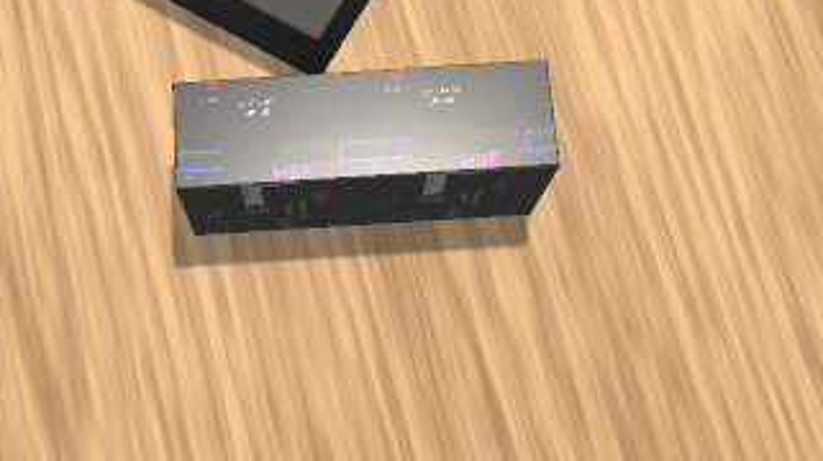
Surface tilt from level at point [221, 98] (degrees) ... 0
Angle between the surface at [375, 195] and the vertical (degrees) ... 0
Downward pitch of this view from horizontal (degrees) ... 73
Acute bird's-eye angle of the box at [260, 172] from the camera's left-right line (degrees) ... 5
